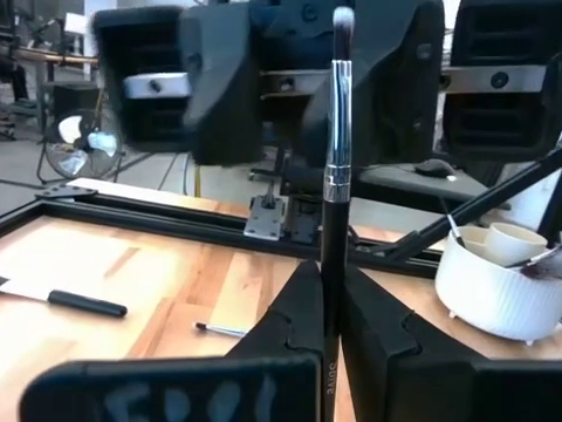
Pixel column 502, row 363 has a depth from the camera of 3.6 cm.
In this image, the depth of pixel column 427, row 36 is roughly 12.5 cm.
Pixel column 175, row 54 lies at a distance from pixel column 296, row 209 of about 38.5 cm.
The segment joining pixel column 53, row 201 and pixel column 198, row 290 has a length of 27.1 cm.
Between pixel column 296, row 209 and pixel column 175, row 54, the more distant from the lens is pixel column 296, row 209.
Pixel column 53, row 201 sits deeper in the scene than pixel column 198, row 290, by 11.4 cm.
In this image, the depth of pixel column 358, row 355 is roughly 7.6 cm.
